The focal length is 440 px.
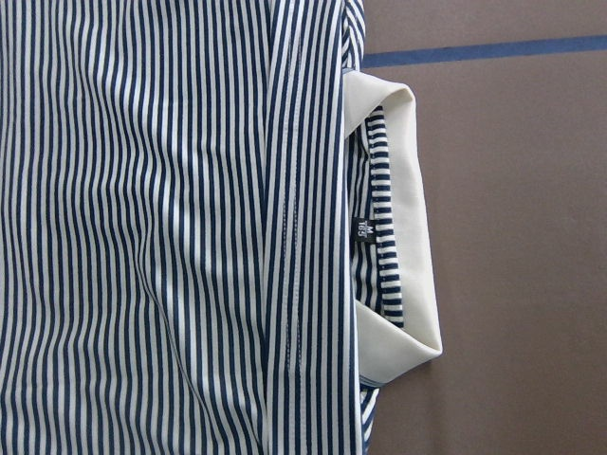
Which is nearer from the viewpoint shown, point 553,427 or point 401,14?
point 553,427

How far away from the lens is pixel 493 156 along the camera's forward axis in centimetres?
26.9

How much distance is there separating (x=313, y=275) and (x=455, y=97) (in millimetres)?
145

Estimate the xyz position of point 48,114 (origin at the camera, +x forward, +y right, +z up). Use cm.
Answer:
(28.8, -16.8, 7.4)

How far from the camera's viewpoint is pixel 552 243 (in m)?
0.258

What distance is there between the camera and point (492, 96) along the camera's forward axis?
0.903 feet

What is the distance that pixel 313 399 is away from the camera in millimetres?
236

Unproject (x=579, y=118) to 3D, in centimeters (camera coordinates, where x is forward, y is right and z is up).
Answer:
(26.9, 16.9, 6.6)

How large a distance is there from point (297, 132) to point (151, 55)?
0.385ft

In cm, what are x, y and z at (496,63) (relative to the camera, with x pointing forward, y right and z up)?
(27.9, 12.2, 10.3)

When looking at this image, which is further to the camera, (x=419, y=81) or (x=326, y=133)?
(x=419, y=81)

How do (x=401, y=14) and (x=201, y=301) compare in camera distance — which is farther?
(x=401, y=14)

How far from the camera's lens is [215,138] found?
10.81 inches

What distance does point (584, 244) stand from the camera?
0.256m

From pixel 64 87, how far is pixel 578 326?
35.2 centimetres

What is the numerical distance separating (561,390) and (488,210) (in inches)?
4.23

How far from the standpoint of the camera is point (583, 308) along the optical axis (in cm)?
25.0

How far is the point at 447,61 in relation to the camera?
28.1cm

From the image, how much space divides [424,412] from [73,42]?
1.060 ft

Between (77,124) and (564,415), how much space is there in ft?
1.122

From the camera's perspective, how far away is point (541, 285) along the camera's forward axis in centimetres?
25.4
